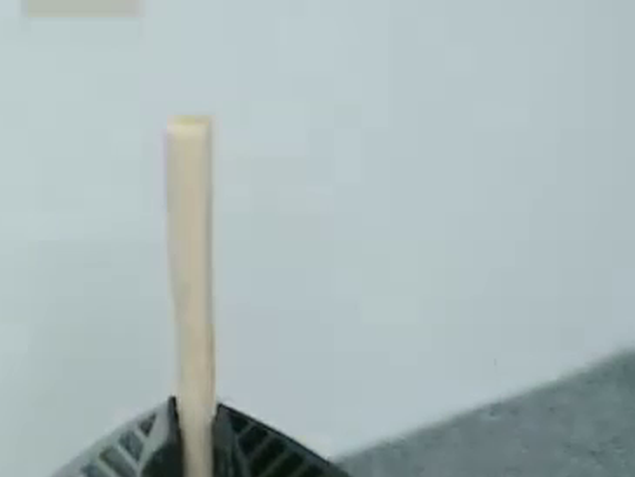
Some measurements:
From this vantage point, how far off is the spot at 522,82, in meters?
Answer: The distance from the camera to the spot at 522,82 is 0.509 meters.
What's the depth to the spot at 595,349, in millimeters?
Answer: Looking through the camera, the spot at 595,349 is about 702 millimeters away.
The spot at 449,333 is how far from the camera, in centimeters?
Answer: The camera is separated from the spot at 449,333 by 58.3 centimeters.
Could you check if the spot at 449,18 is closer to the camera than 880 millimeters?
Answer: yep
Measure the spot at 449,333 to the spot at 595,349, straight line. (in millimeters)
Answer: The distance from the spot at 449,333 to the spot at 595,349 is 189 millimeters.
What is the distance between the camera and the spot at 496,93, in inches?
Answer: The z-distance from the camera to the spot at 496,93 is 19.7 inches.
